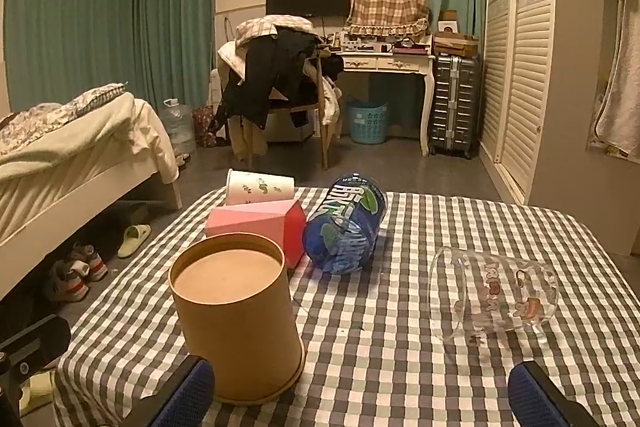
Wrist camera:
### If a depth cutoff kept only the closer of the bottle at [339, 236] and the brown paper cup at [234, 304], would the bottle at [339, 236] be cut out?
Yes

### Ranking the objects by how close they appear to the image's bottom edge, closest first, does the brown paper cup at [234, 304] rank above the white cup at [247, 187]?
Yes

### To bring the bottle at [339, 236] horizontally closer to the brown paper cup at [234, 304], is moving it leftward in the image the wrong way?
No

### When the wrist drifts left in the image from above the brown paper cup at [234, 304], is it going toward or away from the bottle at [339, 236]?
Away from

